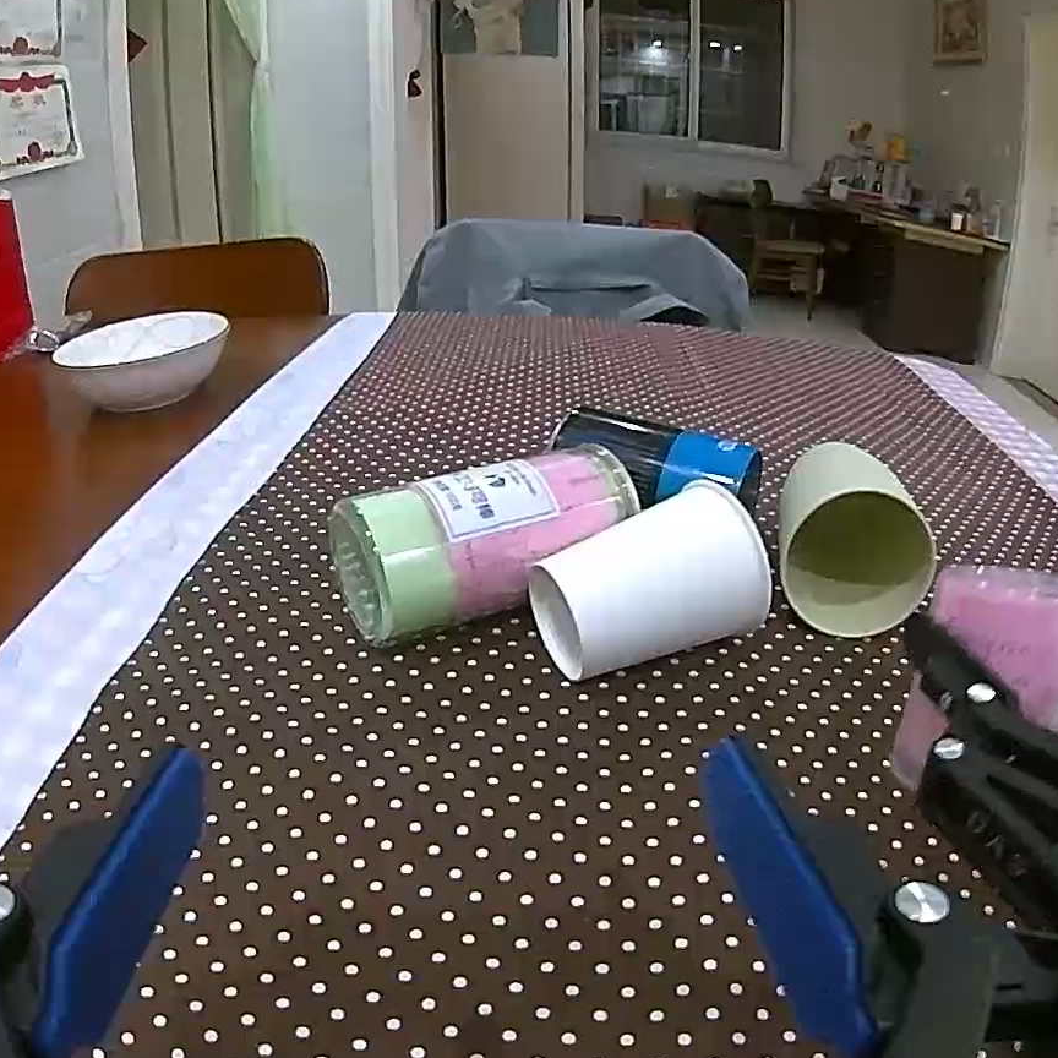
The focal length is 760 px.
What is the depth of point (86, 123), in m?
1.194
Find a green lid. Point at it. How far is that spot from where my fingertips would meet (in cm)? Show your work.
Where the fingertips would meet: pixel (445, 749), depth ≈ 13.1 cm
Green lid: pixel (407, 565), depth ≈ 30.4 cm
Ahead = object depth - fingertip depth = 30.4 - 13.1 = 17.3 cm
Right of the fingertips ≈ -1.6 cm
Down from the fingertips ≈ -3.0 cm
Straight-line distance = √(ahead² + right² + down²) = √(17.3² + (-1.6)² + (-3.0)²) = 17.6 cm
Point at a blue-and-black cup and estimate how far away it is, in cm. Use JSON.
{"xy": [671, 450], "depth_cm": 37.2}
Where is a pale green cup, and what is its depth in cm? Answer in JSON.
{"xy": [855, 539], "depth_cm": 35.5}
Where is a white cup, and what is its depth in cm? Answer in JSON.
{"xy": [647, 582], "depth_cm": 29.2}
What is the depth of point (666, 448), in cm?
37.3
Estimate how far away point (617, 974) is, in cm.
19.3
